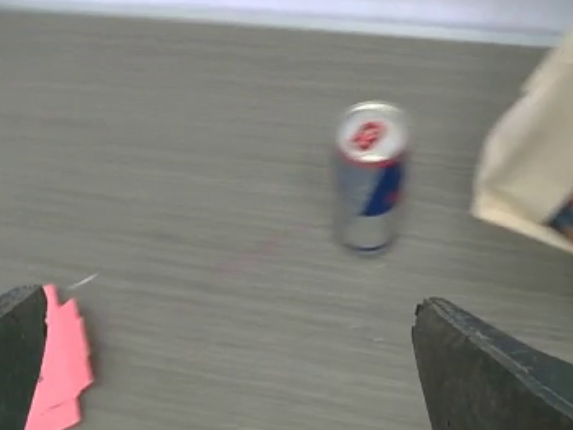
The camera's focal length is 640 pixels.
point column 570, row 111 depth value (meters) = 0.41
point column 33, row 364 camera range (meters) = 0.14
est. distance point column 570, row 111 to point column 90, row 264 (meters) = 0.38
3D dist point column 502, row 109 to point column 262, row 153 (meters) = 0.22
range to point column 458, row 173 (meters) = 0.56
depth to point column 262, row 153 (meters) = 0.59
